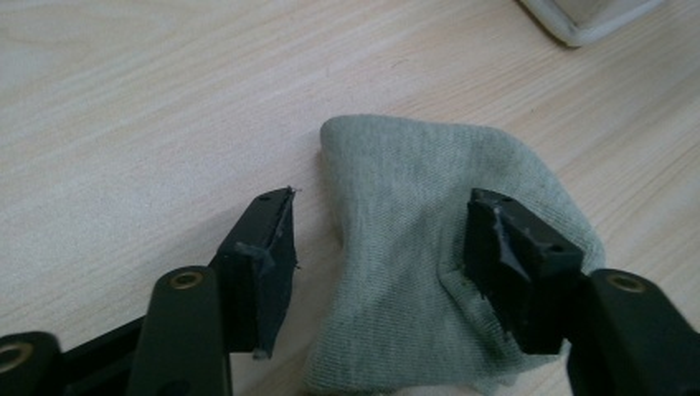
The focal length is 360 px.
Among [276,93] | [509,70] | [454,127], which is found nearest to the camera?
[454,127]

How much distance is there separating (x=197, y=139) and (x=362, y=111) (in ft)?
0.202

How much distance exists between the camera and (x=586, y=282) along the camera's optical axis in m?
0.066

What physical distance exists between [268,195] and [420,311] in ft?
0.161

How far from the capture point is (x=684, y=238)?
0.153 meters

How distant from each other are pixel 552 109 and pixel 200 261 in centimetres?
15.8

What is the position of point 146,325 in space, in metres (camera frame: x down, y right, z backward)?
(0.020, -0.031, -0.055)

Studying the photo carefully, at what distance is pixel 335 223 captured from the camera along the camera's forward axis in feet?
0.406

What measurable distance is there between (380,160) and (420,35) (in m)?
0.088

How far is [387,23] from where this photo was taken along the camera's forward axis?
0.157m

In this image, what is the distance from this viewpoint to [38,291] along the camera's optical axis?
100mm

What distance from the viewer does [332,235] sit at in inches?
4.81

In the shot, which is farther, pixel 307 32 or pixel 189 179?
pixel 307 32

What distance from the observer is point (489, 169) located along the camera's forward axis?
0.102 m

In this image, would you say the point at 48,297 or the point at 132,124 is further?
the point at 132,124

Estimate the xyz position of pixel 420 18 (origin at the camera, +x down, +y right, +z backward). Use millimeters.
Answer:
(-81, 32, -162)

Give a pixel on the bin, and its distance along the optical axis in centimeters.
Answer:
(588, 22), 15.8 centimeters

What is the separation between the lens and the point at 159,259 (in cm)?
10.9
